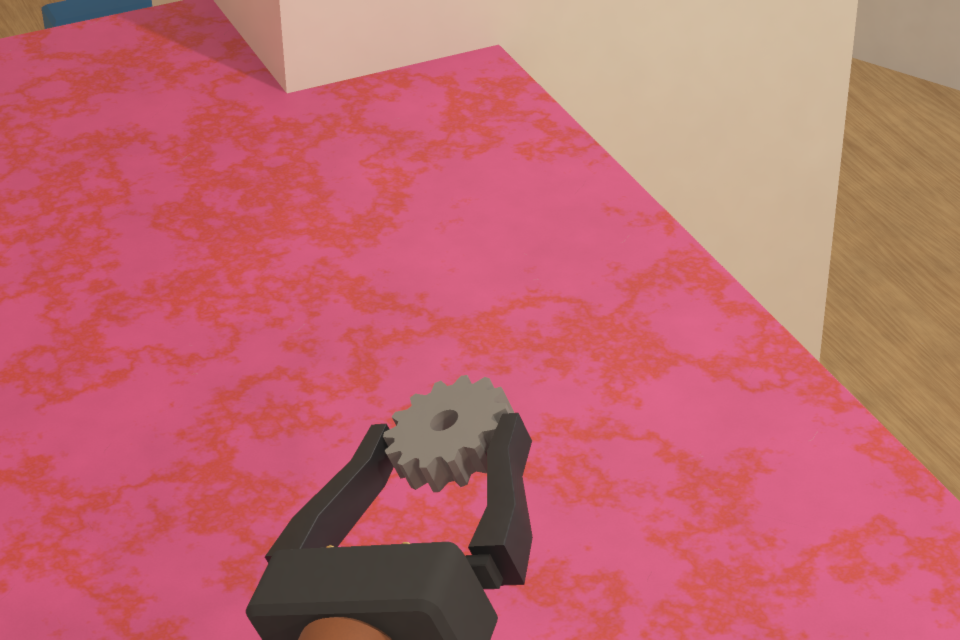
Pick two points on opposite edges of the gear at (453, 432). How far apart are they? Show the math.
Actual size ≈ 5.6 cm
Edge pixels: (392, 464), (509, 403)
Size in pixels = √((509 - 392)² + (464 - 403)²) = 132 px
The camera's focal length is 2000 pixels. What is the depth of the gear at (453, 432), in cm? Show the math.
Depth = focal length · actual size / size in pixels = 2000 · 5.6 / 132 = 84.8 cm
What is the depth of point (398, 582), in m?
0.74
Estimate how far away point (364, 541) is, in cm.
99.7
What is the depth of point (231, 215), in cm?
124.4
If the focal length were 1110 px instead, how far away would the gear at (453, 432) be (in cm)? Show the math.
Depth = focal length · actual size / size in pixels = 1110 · 5.6 / 132 = 47.1 cm
